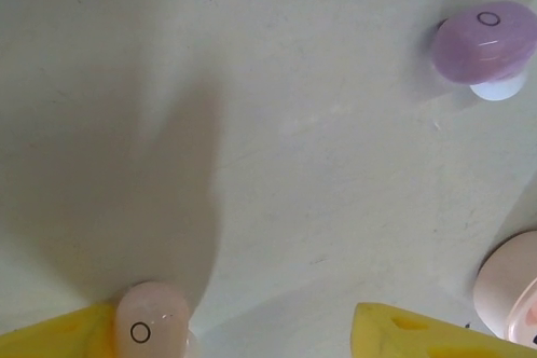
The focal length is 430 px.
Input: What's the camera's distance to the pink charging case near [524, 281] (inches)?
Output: ~5.0 inches
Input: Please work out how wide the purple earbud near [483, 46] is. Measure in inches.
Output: ~0.7 inches
